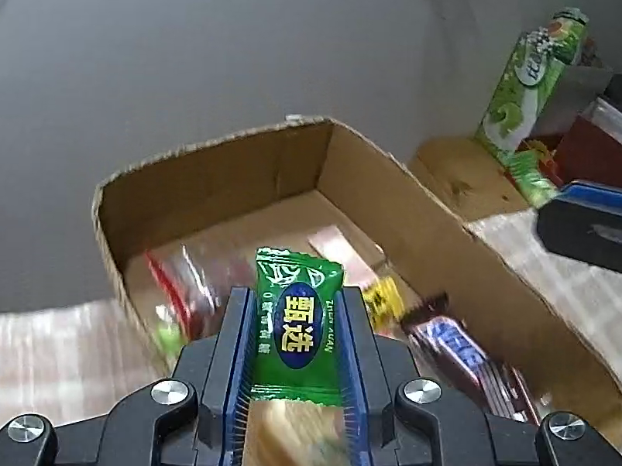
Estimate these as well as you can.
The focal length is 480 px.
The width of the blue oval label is 1.2 centimeters.
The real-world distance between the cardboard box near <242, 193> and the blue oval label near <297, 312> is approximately 18.8 centimeters.
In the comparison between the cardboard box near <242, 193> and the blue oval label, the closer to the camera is the blue oval label.
